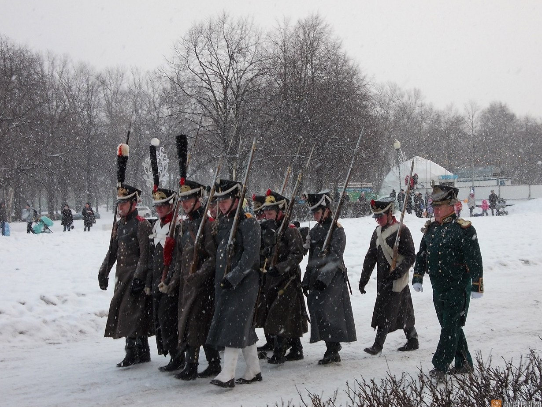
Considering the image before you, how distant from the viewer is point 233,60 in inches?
1273

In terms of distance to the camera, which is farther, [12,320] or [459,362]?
[12,320]

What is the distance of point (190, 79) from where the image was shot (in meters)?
32.4

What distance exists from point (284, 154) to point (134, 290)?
24.5m

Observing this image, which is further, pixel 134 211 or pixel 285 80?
pixel 285 80

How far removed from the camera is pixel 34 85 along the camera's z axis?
36.1 meters

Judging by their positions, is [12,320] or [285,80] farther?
[285,80]

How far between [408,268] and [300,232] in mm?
1394

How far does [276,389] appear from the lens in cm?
551

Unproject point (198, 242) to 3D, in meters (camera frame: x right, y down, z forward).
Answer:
(-0.76, 0.40, 6.01)

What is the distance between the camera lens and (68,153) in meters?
42.4

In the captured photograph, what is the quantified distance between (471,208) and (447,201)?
31.1m

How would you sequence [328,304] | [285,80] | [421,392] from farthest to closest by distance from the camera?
[285,80], [328,304], [421,392]

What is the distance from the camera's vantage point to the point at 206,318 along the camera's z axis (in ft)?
19.6

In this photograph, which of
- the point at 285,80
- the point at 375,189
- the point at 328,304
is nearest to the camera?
the point at 328,304

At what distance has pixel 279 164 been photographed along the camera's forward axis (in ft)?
101

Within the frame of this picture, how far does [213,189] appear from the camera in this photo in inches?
237

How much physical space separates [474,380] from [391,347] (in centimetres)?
366

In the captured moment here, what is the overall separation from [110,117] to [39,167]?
58.6ft

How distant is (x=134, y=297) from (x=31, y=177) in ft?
102

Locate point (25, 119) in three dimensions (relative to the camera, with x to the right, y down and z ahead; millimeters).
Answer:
(-14977, -5119, 35198)

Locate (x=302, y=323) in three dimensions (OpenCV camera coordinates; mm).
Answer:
(366, 1388, 6687)

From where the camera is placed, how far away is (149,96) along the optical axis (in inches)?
2108
